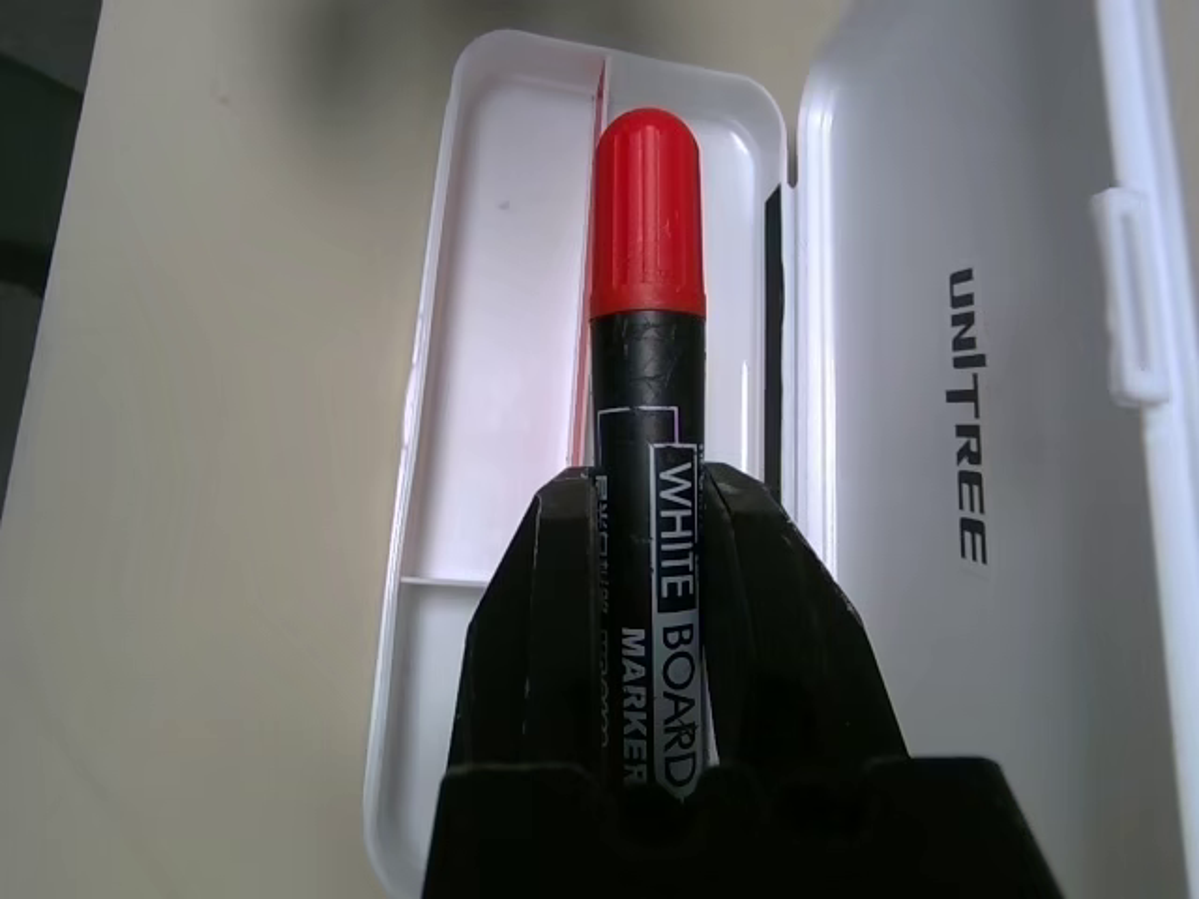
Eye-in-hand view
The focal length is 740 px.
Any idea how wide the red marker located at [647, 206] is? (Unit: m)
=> Something like 0.015 m.
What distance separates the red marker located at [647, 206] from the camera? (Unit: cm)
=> I'd say 10.7 cm.
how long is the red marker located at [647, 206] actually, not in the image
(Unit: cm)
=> It's about 9.6 cm long.
